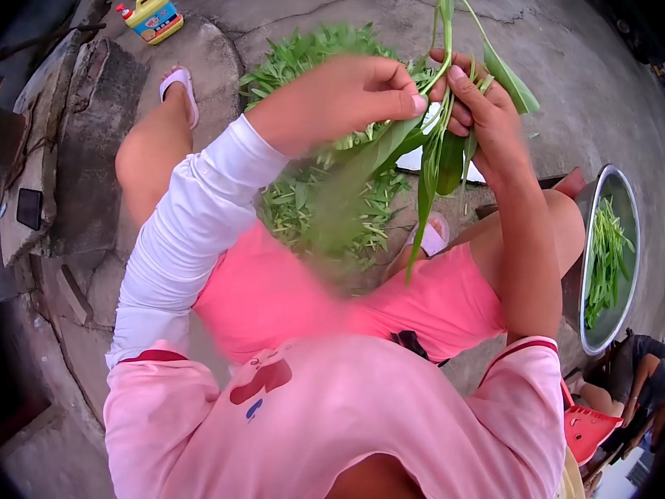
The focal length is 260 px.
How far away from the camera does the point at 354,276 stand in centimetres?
63.8

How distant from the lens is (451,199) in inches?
24.75

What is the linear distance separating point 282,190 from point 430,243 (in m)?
0.379

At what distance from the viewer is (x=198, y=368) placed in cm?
18.1

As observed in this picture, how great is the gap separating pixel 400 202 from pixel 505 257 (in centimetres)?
40.5

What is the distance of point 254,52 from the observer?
1.780ft

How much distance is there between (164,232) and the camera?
0.162 meters

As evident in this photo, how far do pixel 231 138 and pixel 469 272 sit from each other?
325mm

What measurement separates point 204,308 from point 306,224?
1.204ft

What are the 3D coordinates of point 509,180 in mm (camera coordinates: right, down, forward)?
(154, -60, 177)

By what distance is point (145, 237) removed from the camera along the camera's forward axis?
0.166 meters

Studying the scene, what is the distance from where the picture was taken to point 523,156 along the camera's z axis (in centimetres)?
15.6

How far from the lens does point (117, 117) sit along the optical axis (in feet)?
1.406

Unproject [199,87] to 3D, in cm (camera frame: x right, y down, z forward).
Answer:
(-34.8, -42.9, 50.4)

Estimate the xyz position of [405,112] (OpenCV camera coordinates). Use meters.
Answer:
(0.050, -0.092, 0.149)

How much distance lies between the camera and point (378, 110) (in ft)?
0.457
